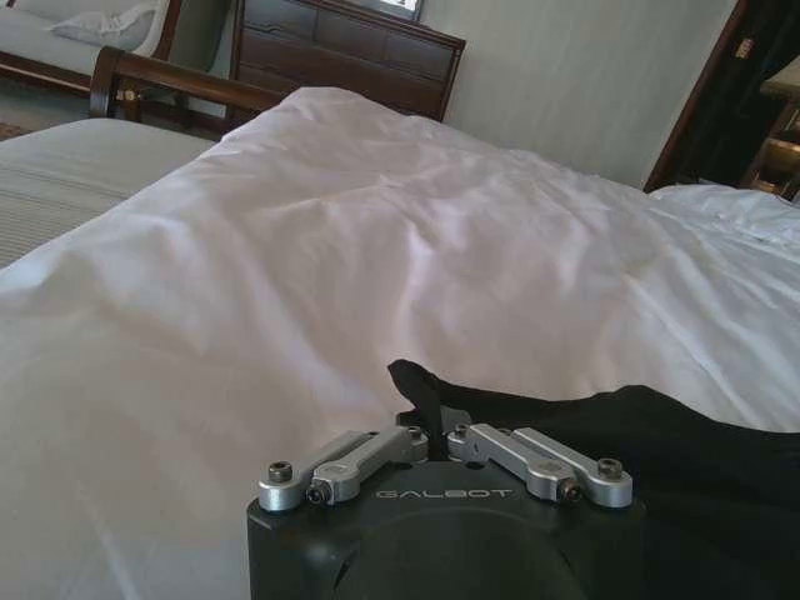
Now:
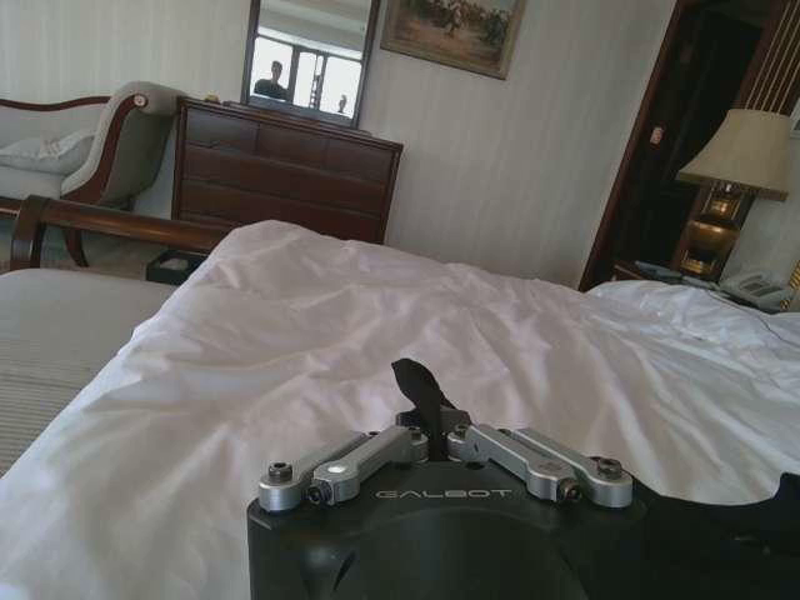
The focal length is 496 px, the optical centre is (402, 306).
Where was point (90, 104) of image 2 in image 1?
out of view
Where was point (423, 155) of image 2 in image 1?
[485, 55]
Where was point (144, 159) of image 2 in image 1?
[201, 41]
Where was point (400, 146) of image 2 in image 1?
[462, 43]
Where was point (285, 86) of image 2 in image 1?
out of view
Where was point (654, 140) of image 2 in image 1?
[742, 52]
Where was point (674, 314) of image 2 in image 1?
[738, 216]
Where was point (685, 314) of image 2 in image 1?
[750, 216]
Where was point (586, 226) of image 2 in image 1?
[650, 147]
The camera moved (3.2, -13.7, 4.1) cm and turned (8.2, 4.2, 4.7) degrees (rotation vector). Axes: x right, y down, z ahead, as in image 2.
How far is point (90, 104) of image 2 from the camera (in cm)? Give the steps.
Same point in image 1: out of view, so can't triangulate
Depth: about 269.9 cm
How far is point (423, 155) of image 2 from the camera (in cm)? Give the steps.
Same point in image 1: (485, 55)
Lens distortion: small
Without the rotation = (485, 55) rotated by (-8.2, -4.2, -4.7) degrees = (428, 136)
Shift in y = 136 - 155 = -19 px
Pixels from centre = 136 - 306 = -170 px
Depth = (focal length * move down - pixels from centre * move ahead) / shift = (496 * (-13.7) - (-170) * 4.1) / (-19) = (-6795.2 - (-697)) / (-19) = -6098.2 / (-19) = 321.0 cm
